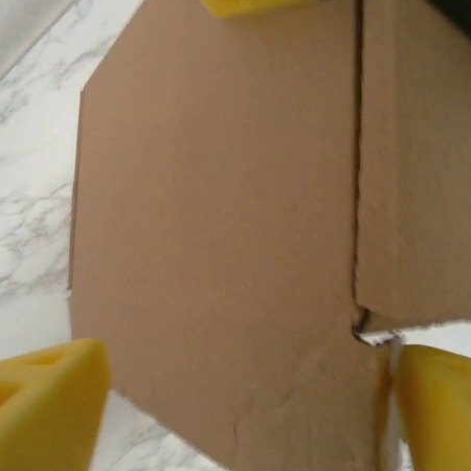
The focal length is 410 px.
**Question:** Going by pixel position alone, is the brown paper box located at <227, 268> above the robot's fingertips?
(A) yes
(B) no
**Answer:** A

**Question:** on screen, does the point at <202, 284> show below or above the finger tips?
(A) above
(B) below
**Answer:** A

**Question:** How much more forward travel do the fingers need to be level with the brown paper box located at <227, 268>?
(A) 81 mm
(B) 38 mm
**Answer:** B

